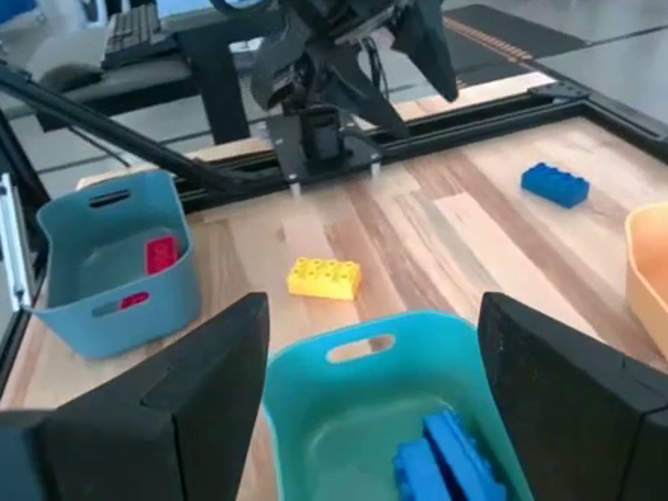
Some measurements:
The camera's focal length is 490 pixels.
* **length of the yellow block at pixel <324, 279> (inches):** 3
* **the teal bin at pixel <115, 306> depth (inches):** 16
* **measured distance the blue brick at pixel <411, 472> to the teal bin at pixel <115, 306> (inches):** 11
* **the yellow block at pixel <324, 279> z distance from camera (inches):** 18
